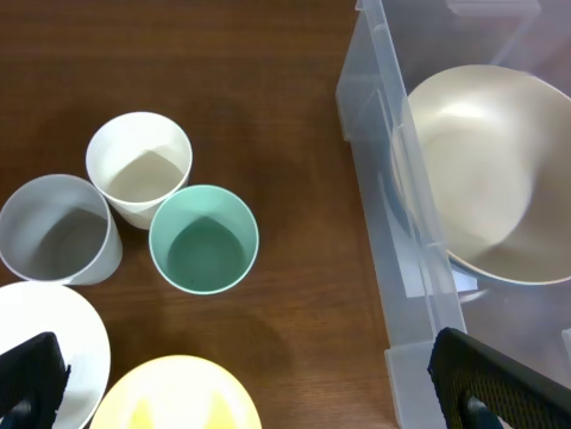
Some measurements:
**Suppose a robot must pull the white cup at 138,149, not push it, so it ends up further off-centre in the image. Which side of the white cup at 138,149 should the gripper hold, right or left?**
Left

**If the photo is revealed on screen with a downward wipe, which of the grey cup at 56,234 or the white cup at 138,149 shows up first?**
The white cup

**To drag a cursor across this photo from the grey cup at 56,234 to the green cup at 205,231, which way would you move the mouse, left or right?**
Right

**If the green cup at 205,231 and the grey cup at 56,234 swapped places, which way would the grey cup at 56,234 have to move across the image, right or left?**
Right

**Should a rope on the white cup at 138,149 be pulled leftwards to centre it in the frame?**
No

